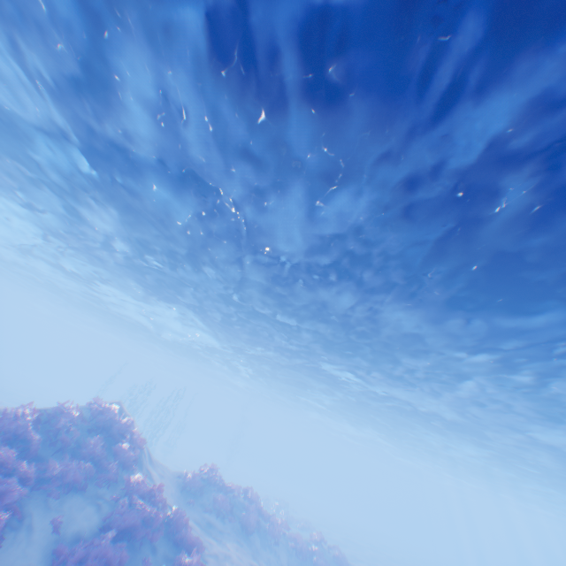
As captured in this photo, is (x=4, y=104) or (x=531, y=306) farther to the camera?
(x=4, y=104)

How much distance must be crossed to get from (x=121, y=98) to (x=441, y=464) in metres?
58.2

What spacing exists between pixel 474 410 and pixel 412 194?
771 inches

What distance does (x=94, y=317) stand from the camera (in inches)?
1843

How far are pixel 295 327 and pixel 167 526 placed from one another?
38.5 feet

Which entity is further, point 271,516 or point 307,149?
point 271,516

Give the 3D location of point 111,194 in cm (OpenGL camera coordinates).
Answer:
(-821, 426, -1358)

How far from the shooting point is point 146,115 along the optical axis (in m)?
8.99

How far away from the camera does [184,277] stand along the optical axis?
1889 cm

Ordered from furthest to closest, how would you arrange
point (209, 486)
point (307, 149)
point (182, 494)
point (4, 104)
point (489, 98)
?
point (209, 486), point (182, 494), point (4, 104), point (307, 149), point (489, 98)

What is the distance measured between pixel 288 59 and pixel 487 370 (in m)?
16.5

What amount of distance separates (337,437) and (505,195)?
230 ft

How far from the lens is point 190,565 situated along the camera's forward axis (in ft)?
33.9

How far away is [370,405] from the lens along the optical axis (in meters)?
29.7

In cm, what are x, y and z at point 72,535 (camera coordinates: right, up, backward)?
(-684, -818, -917)

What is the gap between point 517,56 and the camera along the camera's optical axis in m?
5.02

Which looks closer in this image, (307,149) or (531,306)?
(307,149)

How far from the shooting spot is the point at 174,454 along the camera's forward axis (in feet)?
132

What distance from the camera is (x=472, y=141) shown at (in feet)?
20.9

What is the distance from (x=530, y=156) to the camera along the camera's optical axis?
244 inches

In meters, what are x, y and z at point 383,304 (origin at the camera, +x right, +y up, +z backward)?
(4.64, -1.00, -13.09)

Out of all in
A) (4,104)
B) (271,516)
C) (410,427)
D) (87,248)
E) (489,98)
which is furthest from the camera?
(410,427)

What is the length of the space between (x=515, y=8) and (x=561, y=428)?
22822 millimetres
